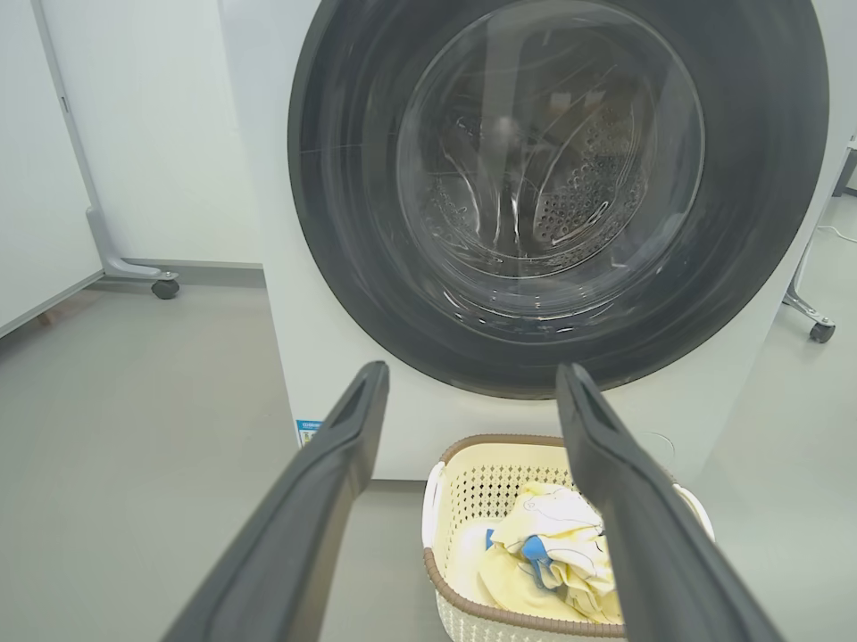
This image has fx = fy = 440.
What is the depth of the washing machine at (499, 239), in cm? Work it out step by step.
Real span ≈ 57.2 cm
Opposite edges: (260, 239), (807, 239)
Apparent span = 807 − 260 = 547 px
Distance from the camera = focal length × real span ÷ apparent span = 440 × 57.2 ÷ 547 = 46.0 cm
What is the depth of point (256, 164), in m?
0.409
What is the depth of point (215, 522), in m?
0.592
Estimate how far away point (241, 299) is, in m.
1.155
